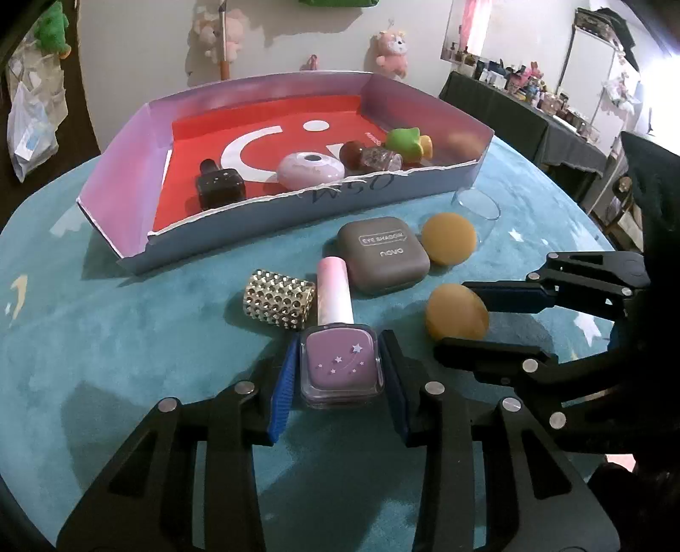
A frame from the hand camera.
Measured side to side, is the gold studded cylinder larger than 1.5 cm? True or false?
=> True
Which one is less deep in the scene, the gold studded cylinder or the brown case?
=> The gold studded cylinder
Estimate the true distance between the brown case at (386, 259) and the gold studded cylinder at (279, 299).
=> 6.1 cm
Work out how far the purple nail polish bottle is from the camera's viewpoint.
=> 10.2 cm
